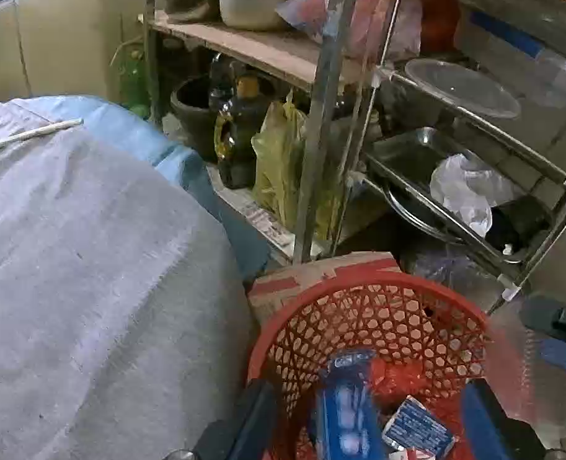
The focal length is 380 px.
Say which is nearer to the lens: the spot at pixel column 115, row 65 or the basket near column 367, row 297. the basket near column 367, row 297
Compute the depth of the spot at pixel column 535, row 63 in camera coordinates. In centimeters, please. It's roughly 46.1 cm from the lens.
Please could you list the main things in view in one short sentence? There is a red plastic basket with small packages in it, a grey cloth-covered shape, blue fabric, shelves, dark bottles, a yellowish plastic bag and a metal rack with a tray.
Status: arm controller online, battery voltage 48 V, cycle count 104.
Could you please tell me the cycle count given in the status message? 104 cycles
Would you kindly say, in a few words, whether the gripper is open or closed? It is open.
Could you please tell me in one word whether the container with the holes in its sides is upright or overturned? Upright
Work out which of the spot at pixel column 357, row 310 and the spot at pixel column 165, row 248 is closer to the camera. The spot at pixel column 165, row 248 sits closer.
